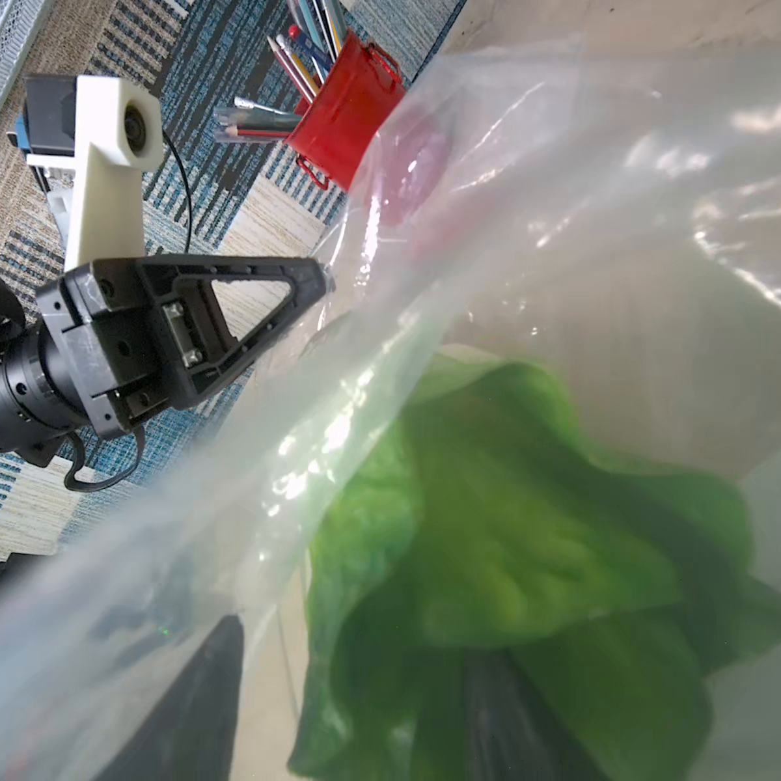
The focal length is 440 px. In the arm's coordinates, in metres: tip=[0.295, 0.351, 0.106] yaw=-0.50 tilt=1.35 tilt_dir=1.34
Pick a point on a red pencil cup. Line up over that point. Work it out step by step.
Red pencil cup: pixel (362, 90)
Going straight down, the gripper lands at: (585, 702)
Gap right in the picture ≈ 0.011 m, after correcting for the viewing angle (in raw pixels, the point is left of the landing spot)
Gap up in the picture ≈ 0.345 m
Picture right, in the arm's axes = (cos(yaw), sin(yaw)) = (cos(-0.50), sin(-0.50)) = (0.878, -0.479)
Picture up, in the arm's axes = (-sin(yaw), cos(yaw)) = (0.479, 0.878)
Move = gap right × picture right + gap up × picture up = 0.011 × (0.878, -0.479) + 0.345 × (0.479, 0.878) = (0.175, 0.298) m
Goal = tip + move = (0.295, 0.351) + (0.175, 0.298) = (0.470, 0.649) m
Distance to move = √(0.175² + 0.298²) = 0.346 m
Lined up to begin with (within 0.02 m)? 0.346 ≥ 0.02, so no
